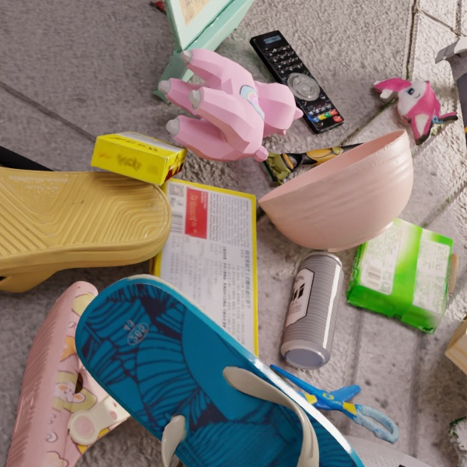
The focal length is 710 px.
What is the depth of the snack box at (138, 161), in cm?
63.6
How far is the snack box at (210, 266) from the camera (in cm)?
62.9
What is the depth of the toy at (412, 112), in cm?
84.4
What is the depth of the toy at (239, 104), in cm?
71.6
